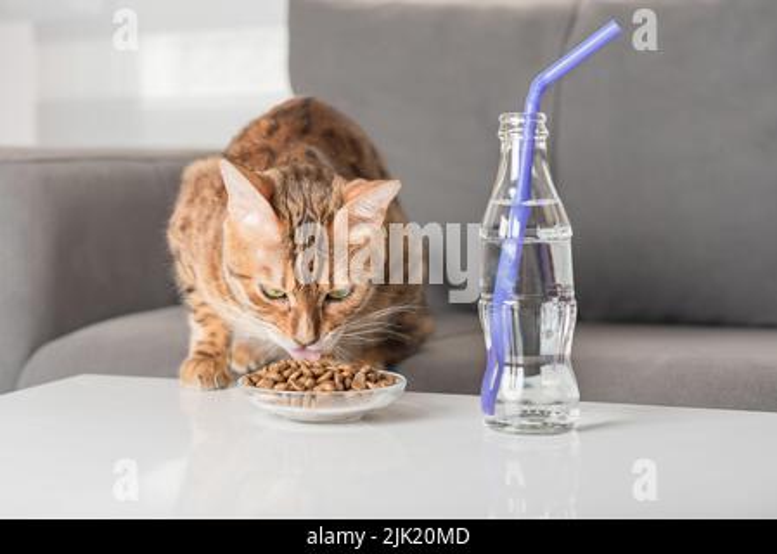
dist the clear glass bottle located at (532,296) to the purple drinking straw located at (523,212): 55 millimeters
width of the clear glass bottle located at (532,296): 57 millimeters
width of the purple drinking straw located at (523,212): 8 millimeters
